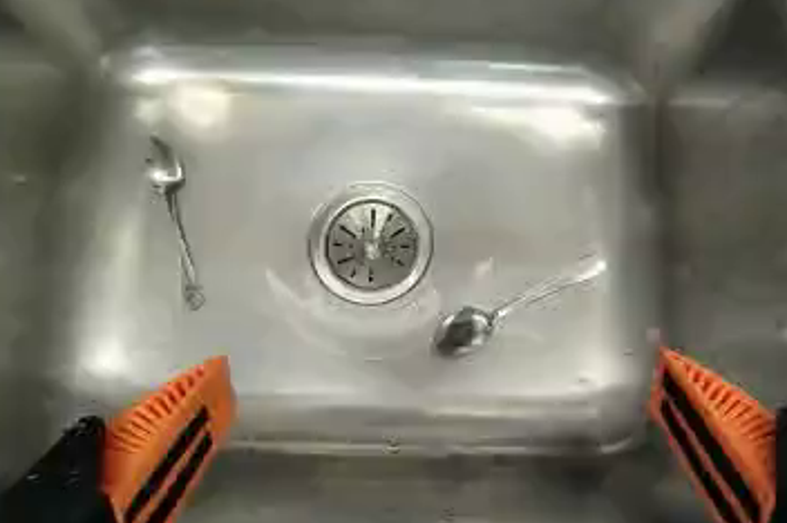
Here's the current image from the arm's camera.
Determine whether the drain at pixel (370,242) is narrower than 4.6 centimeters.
No

